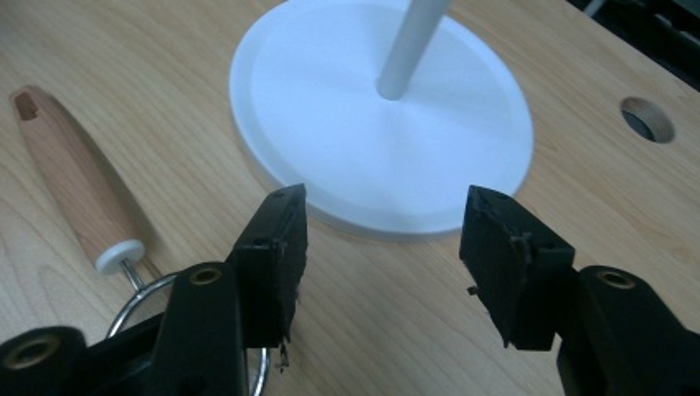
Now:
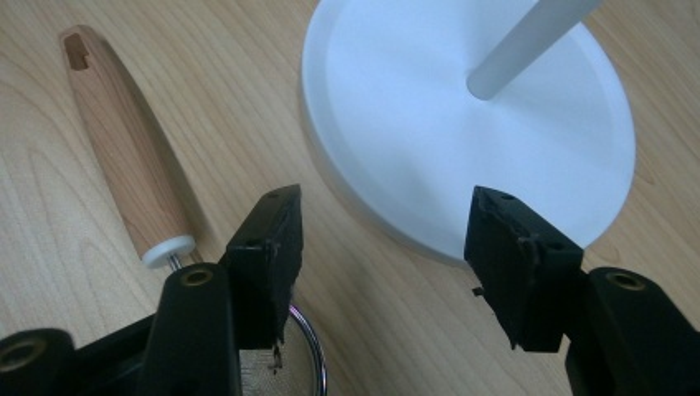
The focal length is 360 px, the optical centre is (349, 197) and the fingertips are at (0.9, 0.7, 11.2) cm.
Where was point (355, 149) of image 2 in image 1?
[285, 155]
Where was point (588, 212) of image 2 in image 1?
[498, 177]
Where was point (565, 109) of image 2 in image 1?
[466, 98]
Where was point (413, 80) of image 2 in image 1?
[329, 92]
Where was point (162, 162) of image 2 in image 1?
[110, 186]
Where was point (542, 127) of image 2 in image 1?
[448, 116]
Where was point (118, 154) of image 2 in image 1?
[67, 181]
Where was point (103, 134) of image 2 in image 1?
[53, 167]
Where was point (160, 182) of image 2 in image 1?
[107, 199]
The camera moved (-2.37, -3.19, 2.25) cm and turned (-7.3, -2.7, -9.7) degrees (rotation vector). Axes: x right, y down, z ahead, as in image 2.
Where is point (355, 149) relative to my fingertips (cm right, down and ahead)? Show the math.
In image 1: (285, 155)
Lens distortion: small
Without the rotation = (285, 155) rotated by (7.3, 2.7, 9.7) degrees = (313, 99)
Disparity in y = 99 − 149 = -50 px
Pixels from centre = 99 − 197 = -98 px
Depth = (focal length × move down − pixels from centre × move ahead) ÷ disparity = (360 × (-3.19) − (-98) × 2.25) ÷ (-50) = (-1148.4 − (-220.5)) ÷ (-50) = -927.9 ÷ (-50) = 18.6 cm
Right of the camera = (x − centre x) × depth ÷ focal length = (355 − 349) × 18.6 ÷ 360 = 0.3 cm
Down from the camera = (y − centre y) × depth ÷ focal length = (149 − 197) × 18.6 ÷ 360 = -2.5 cm
Offset = (right, down, depth) − fingertips = (0.3, -2.5, 18.6) − (0.9, 0.7, 11.2) = (-0.6, -3.2, 7.4) cm
Would the fingertips close on that exact spot? no
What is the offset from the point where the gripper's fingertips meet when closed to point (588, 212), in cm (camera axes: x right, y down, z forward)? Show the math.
In image 1: (498, 177)
Lens distortion: small
Without the rotation = (498, 177) rotated by (7.3, 2.7, 9.7) degrees = (525, 158)
Disparity in x = 525 − 588 = -63 px
Pixels from centre = 525 − 349 = 176 px
Depth = (focal length × move right − pixels from centre × move ahead) ÷ disparity = (360 × (-2.37) − 176 × 2.25) ÷ (-63) = (-853.2 − 396) ÷ (-63) = -1249.2 ÷ (-63) = 19.8 cm
Right of the camera ≈ 13.3 cm
Down from the camera ≈ 0.8 cm
Offset = (right, down, depth) − fingertips = (13.3, 0.8, 19.8) − (0.9, 0.7, 11.2) = (12.4, 0.1, 8.6) cm
Would the fingertips close on that exact spot? no
